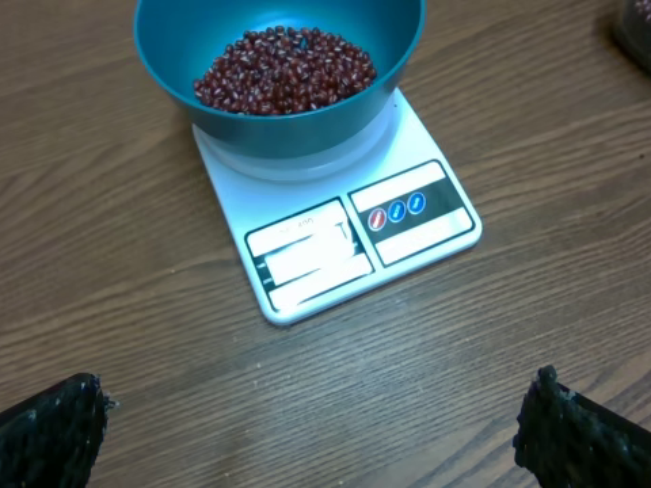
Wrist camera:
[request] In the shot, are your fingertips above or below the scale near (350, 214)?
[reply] Below.
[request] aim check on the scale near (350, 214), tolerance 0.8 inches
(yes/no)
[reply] No.
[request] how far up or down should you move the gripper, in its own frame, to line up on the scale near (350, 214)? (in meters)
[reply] 0.037 meters down.
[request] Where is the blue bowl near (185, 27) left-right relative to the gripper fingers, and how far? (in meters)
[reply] 0.090 meters left.
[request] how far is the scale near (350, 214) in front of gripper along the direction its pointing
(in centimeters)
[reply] Approx. 19.6 centimeters.
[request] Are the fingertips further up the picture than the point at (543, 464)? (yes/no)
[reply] Yes.
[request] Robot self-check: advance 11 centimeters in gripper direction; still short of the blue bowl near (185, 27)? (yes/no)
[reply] Yes.
